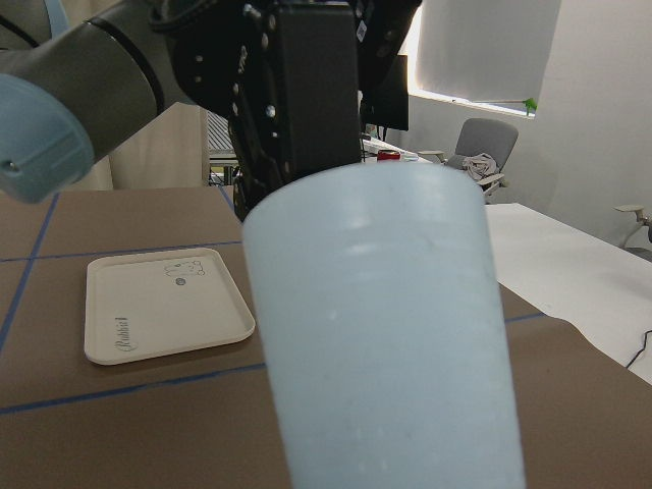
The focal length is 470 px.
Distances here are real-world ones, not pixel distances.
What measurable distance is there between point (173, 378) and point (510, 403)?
50.1 cm

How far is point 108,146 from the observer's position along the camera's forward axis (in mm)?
334

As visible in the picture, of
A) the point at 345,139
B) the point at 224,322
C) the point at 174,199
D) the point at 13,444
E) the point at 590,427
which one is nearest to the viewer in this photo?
the point at 345,139

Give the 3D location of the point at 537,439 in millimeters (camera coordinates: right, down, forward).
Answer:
(234, 220, 525)

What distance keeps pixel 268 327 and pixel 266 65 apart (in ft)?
0.336

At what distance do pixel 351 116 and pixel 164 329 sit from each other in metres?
0.562

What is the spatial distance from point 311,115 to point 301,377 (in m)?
0.094

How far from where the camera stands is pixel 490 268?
161 mm

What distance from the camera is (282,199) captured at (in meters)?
0.152

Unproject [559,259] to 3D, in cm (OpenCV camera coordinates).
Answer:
(63.3, 4.5, 128.2)

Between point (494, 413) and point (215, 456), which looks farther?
point (215, 456)

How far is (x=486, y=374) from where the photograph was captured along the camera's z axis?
144 mm

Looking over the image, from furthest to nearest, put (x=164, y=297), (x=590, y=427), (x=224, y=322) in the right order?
(x=164, y=297)
(x=224, y=322)
(x=590, y=427)

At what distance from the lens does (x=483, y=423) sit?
5.47 inches

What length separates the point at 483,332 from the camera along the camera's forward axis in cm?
14.7

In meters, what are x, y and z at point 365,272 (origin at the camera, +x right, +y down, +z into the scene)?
(0.011, 0.009, 0.140)

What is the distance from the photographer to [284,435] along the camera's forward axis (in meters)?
0.157

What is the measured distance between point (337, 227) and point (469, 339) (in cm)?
5.2

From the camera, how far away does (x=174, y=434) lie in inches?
19.43

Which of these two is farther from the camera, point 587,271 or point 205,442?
point 587,271

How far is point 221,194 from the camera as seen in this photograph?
1244 millimetres

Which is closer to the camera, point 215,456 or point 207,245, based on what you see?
point 215,456

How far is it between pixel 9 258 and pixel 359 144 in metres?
0.860
